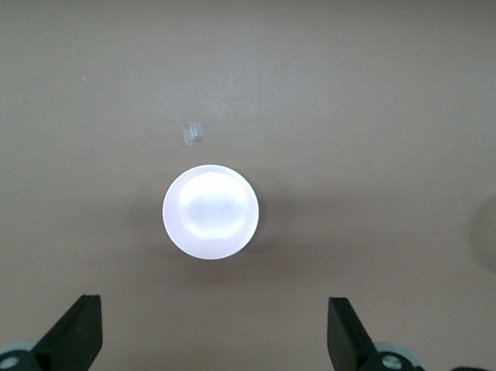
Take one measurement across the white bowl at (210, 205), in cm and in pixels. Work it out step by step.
Actual size ≈ 12.1 cm
Edges: (162, 212), (257, 212)
Apparent size = 257 − 162 = 95 px
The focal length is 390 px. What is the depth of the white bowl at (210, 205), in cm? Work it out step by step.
Distance from the camera = focal length × actual size ÷ apparent size = 390 × 12.1 ÷ 95 = 49.7 cm
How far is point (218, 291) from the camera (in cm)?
52.8
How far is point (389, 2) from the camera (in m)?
0.513
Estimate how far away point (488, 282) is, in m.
0.534
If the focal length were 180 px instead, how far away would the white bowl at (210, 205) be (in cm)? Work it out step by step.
Distance from the camera = focal length × actual size ÷ apparent size = 180 × 12.1 ÷ 95 = 22.9 cm
